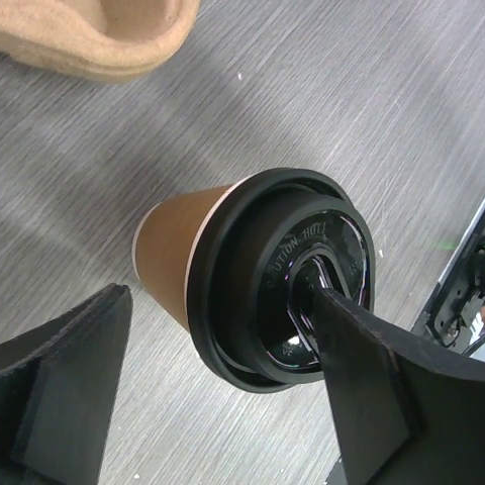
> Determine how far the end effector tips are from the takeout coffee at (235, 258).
2.3 cm.
